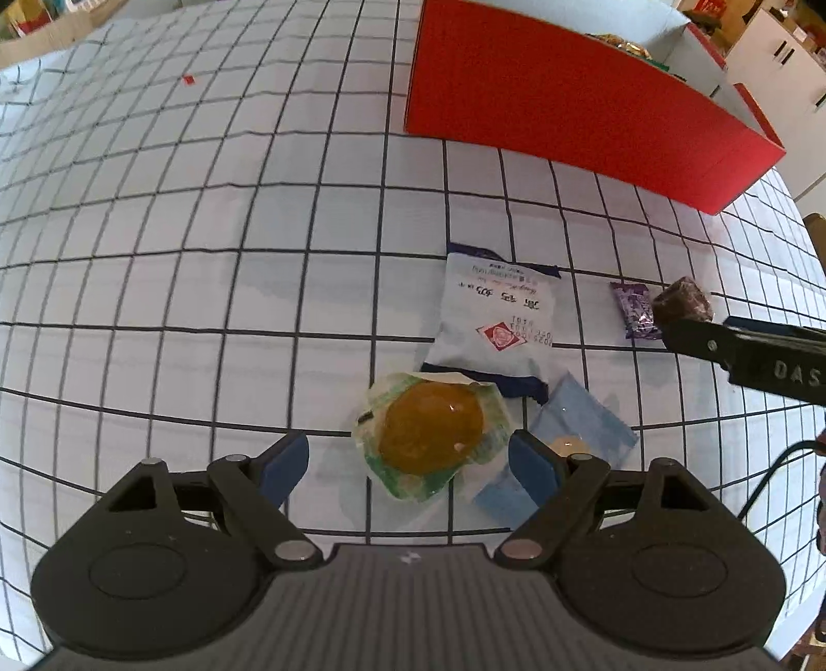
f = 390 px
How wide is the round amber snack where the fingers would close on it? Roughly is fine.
0.04 meters

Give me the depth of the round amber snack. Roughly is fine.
0.15 meters

